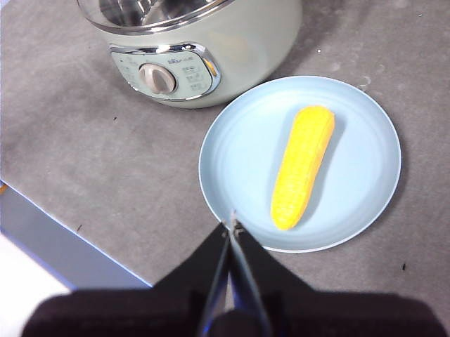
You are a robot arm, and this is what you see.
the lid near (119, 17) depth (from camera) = 38.4 centimeters
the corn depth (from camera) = 31.2 centimeters
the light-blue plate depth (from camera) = 36.8 centimeters
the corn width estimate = 3.4 centimeters
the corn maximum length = 13.1 centimeters
